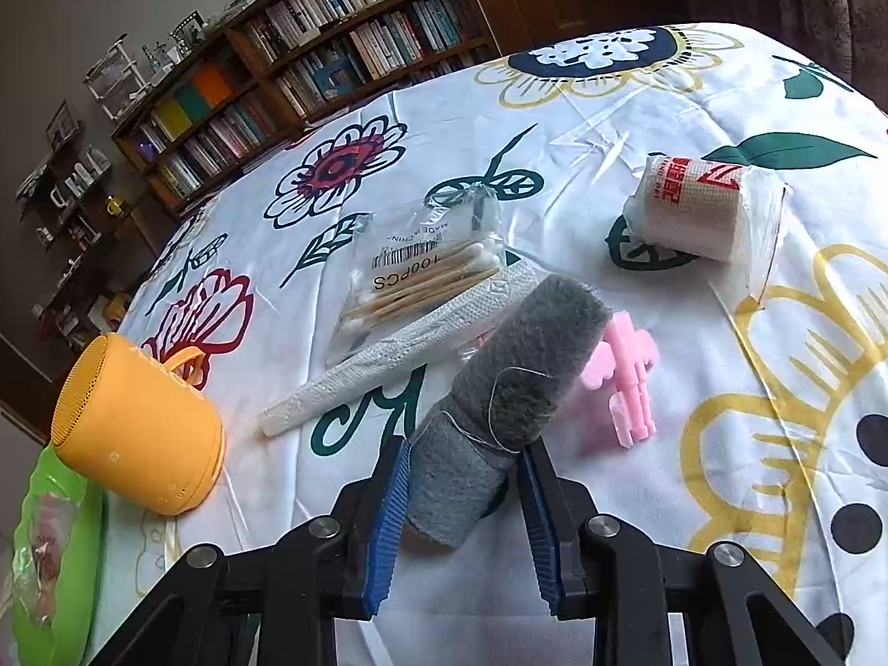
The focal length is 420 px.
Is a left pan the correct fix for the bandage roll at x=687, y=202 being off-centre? no
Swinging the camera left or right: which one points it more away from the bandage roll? left
